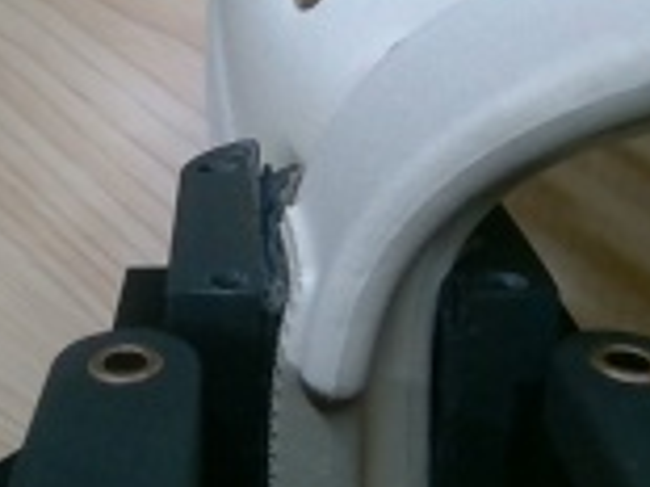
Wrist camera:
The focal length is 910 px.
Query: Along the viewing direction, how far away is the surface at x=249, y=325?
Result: roughly 77 millimeters
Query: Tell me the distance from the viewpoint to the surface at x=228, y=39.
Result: roughly 125 millimeters
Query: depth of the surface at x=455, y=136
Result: roughly 74 millimeters
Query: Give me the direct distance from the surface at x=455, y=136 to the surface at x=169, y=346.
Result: roughly 28 millimeters
